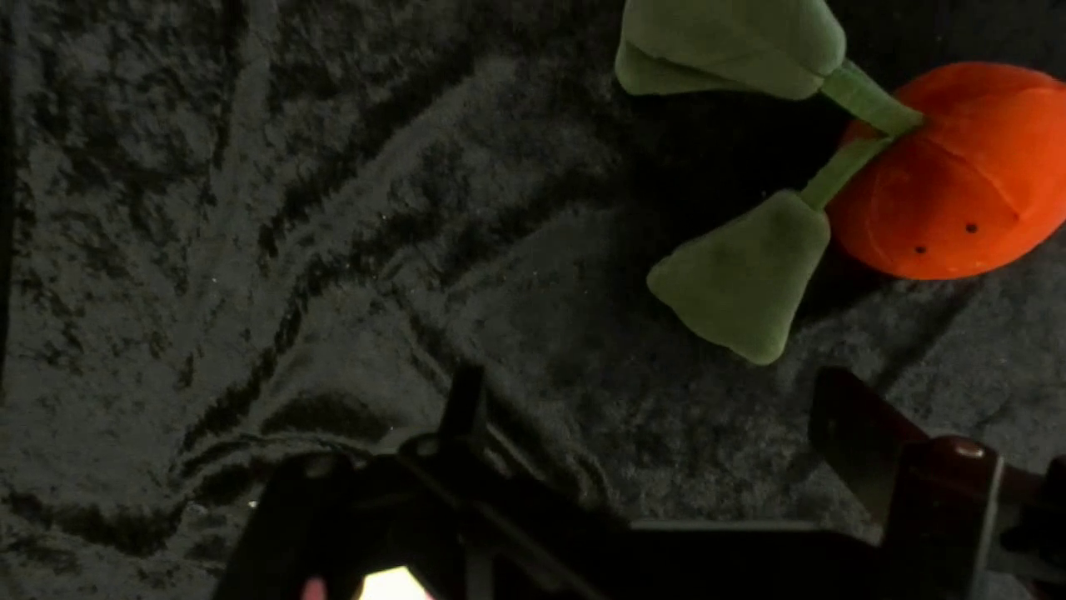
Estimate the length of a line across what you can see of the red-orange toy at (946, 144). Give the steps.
Actual size ≈ 7.6 cm
Edge pixels: (946, 66), (946, 279)
Size in the image = 279 - 66 = 213 px
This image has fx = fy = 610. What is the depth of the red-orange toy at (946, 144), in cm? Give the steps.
Depth = focal length × actual size / size in the image = 610 × 7.6 / 213 = 21.8 cm
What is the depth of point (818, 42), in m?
0.197
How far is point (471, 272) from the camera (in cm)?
28.6
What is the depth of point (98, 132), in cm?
28.2
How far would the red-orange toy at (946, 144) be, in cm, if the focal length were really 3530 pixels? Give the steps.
Depth = focal length × actual size / size in the image = 3530 × 7.6 / 213 = 126.0 cm
